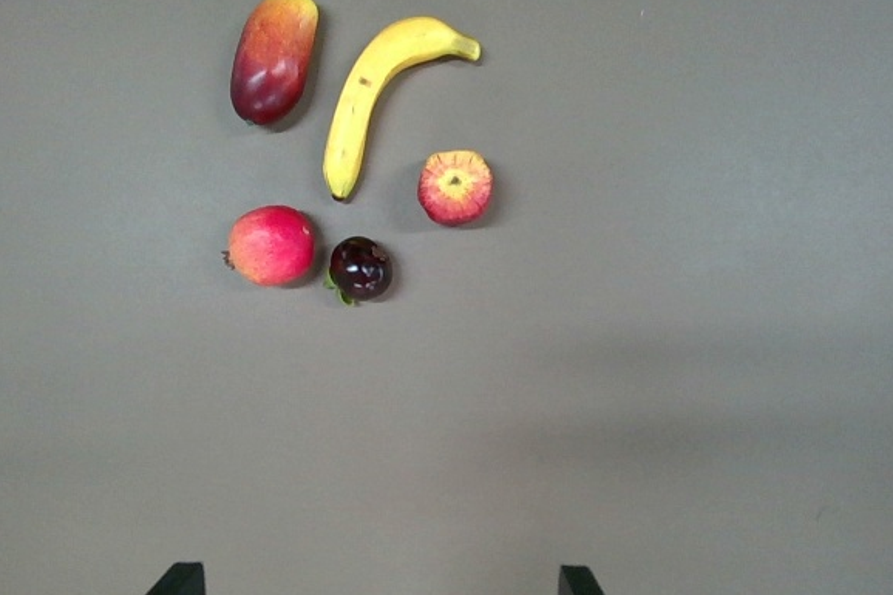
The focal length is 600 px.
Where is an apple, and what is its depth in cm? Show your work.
Pixel: (456, 178)
Endpoints: (454, 150), (454, 224)
Span in the image = 224 - 150 = 74 px
Actual span ≈ 6.3 cm
Depth = focal length × actual span / span in the image = 600 × 6.3 / 74 = 51.1 cm
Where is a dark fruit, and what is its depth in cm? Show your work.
Pixel: (360, 271)
Endpoints: (337, 246), (380, 294)
Span in the image = √((380 - 337)² + (294 - 246)²) = 64 px
Actual span ≈ 6.0 cm
Depth = focal length × actual span / span in the image = 600 × 6.0 / 64 = 56.2 cm
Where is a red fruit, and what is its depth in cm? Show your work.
Pixel: (271, 62)
Endpoints: (236, 49), (307, 64)
Span in the image = √((307 - 236)² + (64 - 49)²) = 73 px
Actual span ≈ 6.3 cm
Depth = focal length × actual span / span in the image = 600 × 6.3 / 73 = 51.8 cm
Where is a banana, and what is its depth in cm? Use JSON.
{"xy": [408, 42], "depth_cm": 53.8}
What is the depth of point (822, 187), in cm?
56.5
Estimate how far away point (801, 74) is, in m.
0.55
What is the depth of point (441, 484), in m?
0.64
